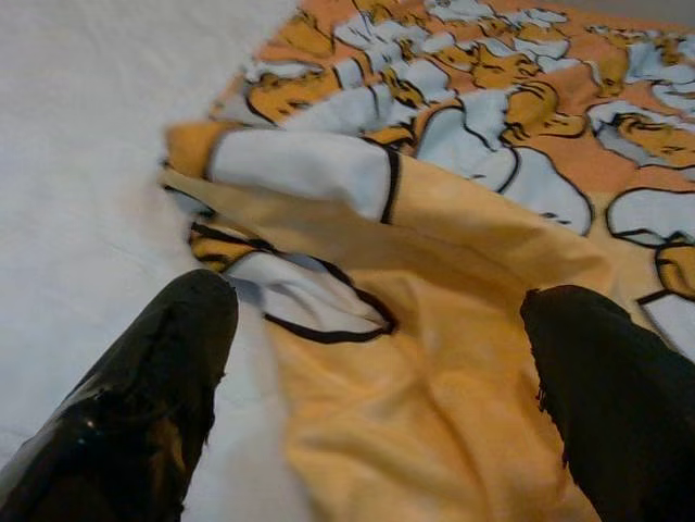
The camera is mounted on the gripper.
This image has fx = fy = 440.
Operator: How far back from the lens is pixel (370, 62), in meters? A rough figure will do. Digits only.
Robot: 0.54
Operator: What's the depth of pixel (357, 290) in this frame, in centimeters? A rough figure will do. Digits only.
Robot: 24
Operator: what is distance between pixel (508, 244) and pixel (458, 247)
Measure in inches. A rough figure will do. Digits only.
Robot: 1
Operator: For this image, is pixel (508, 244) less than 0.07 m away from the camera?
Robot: no
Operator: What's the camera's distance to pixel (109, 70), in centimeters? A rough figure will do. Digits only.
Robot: 49
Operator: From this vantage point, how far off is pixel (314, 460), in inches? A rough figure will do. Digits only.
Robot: 7
